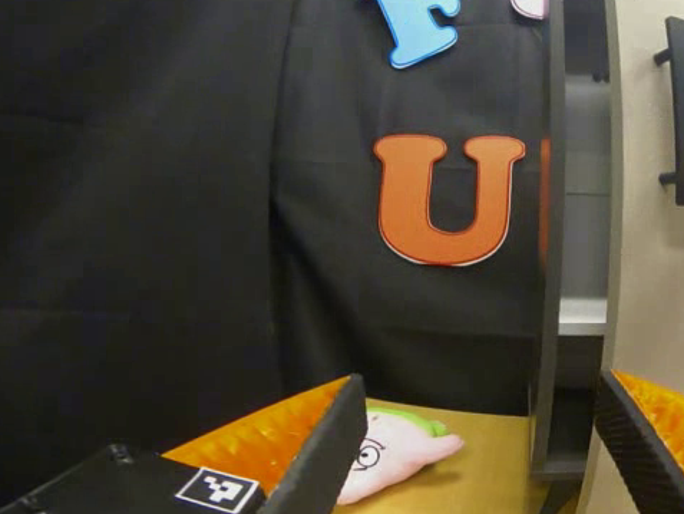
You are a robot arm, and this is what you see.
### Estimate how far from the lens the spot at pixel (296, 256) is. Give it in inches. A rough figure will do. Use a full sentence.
In this image, the depth of the spot at pixel (296, 256) is roughly 39 inches.

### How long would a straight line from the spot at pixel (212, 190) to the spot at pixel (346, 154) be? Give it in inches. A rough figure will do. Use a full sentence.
The 3D distance between the spot at pixel (212, 190) and the spot at pixel (346, 154) comes to 11 inches.

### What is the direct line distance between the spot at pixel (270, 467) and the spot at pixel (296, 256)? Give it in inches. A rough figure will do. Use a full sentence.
The Euclidean distance from the spot at pixel (270, 467) to the spot at pixel (296, 256) measures 35 inches.

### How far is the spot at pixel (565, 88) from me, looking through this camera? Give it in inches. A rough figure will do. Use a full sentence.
Measured from the camera, the spot at pixel (565, 88) is 14 inches away.

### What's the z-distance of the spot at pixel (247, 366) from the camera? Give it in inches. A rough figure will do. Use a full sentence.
By my estimate, the spot at pixel (247, 366) is 37 inches from the camera.

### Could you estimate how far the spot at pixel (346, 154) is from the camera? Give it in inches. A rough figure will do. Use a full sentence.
The spot at pixel (346, 154) is at a depth of 36 inches.

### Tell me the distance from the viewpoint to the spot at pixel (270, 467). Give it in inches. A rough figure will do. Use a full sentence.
The camera is separated from the spot at pixel (270, 467) by 4 inches.

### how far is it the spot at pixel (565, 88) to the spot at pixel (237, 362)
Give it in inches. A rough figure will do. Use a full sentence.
The real-world distance between the spot at pixel (565, 88) and the spot at pixel (237, 362) is approximately 33 inches.

